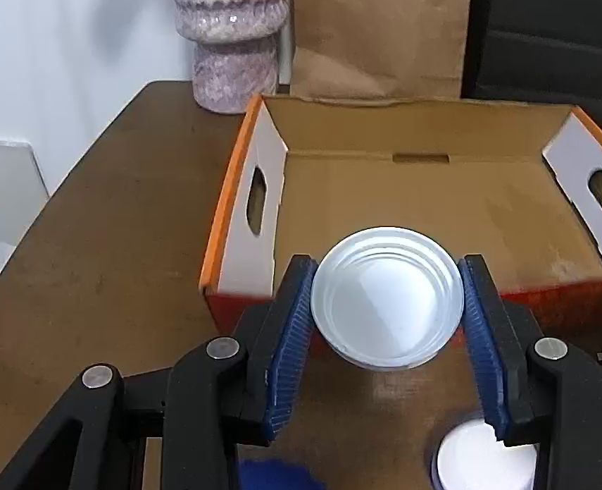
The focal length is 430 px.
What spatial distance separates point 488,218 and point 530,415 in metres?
0.320

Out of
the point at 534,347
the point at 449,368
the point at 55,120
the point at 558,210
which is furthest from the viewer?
the point at 55,120

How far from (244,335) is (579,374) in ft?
0.223

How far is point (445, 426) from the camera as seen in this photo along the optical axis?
0.235m

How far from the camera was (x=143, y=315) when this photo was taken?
30.0cm

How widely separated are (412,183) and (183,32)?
292 millimetres

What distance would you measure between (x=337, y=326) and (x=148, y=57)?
0.588 meters

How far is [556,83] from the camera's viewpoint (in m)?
0.393

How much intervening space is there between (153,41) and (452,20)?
414mm

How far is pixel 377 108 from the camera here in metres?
0.384

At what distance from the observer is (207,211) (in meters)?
0.377

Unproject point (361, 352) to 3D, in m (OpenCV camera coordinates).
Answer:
(0.015, 0.028, 0.111)

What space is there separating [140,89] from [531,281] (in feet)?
1.932

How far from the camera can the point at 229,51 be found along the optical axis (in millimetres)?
436

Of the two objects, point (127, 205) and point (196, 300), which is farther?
point (127, 205)

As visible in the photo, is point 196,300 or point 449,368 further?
point 196,300

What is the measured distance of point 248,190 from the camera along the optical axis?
0.315 metres

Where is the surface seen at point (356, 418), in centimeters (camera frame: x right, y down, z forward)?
(2.8, 10.5, 24.5)

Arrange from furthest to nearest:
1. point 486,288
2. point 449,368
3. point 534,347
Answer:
point 449,368 > point 486,288 > point 534,347

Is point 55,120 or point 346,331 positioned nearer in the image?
point 346,331

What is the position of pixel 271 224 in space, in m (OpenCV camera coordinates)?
(-0.023, -0.016, 0.344)

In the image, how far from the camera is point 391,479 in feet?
0.708

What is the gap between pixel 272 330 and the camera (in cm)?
9.3
